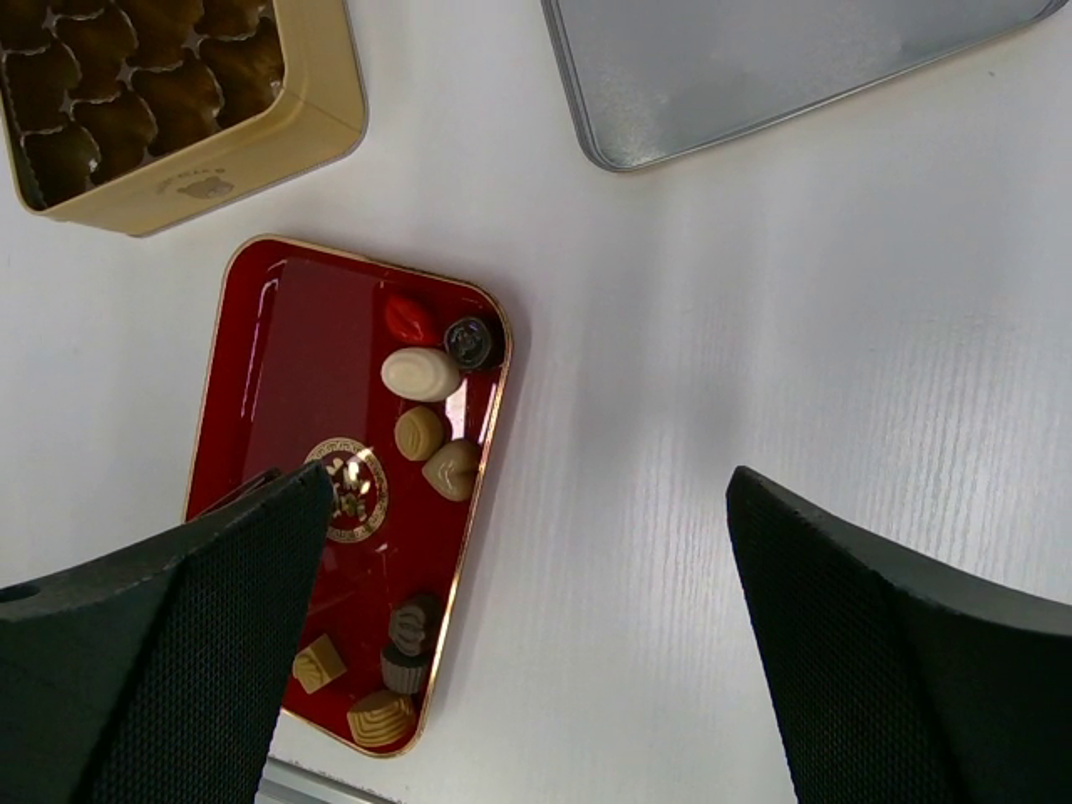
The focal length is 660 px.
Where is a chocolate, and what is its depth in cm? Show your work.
Location: (474, 342)
Opposite edges: (444, 344), (503, 344)
Size in the image = 503 - 444 = 59 px
True size ~ 2.7 cm
Distance = focal length * true size / size in the image = 660 * 2.7 / 59 = 30.2 cm
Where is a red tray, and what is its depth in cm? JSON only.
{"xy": [295, 392], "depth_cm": 34.9}
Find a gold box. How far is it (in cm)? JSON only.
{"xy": [310, 126], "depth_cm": 29.7}
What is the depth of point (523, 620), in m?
0.314
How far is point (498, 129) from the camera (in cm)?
30.4
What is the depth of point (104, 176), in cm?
33.1
